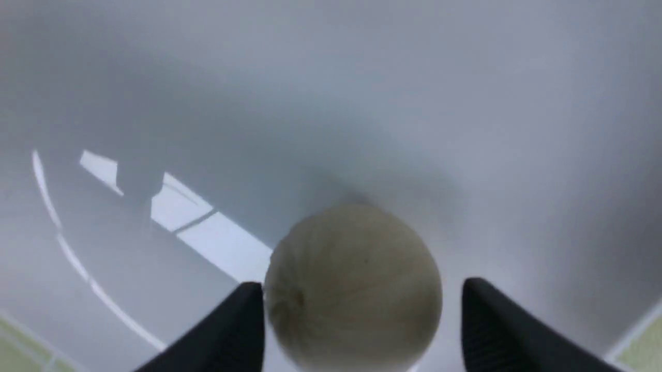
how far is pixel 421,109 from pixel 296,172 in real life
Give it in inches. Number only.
1.8
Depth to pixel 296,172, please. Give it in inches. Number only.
6.0
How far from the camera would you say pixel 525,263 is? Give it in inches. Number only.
5.3
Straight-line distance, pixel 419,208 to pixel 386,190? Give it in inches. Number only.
0.4
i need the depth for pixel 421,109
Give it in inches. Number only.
5.2
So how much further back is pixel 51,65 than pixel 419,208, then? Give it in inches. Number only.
1.3
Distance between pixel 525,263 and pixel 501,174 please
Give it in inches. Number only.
1.1
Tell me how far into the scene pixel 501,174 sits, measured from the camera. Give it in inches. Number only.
5.1
